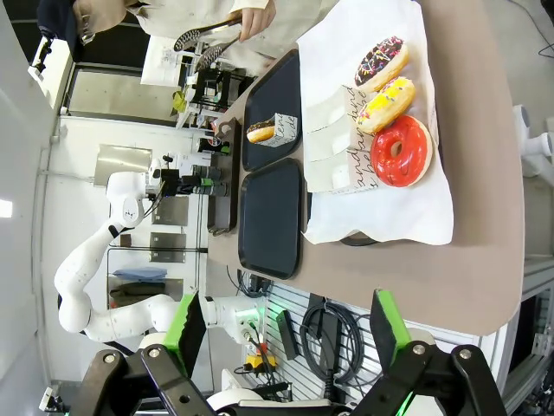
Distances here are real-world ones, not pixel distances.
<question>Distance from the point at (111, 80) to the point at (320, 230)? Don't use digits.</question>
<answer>One hundred eighty-one inches</answer>
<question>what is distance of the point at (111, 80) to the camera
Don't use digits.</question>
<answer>One hundred fifty-one inches</answer>
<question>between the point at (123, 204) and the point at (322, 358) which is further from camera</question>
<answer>The point at (123, 204)</answer>
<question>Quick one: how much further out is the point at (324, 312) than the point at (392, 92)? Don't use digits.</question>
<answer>Seventeen inches</answer>
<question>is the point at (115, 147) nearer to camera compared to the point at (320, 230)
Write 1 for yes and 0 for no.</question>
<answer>0</answer>
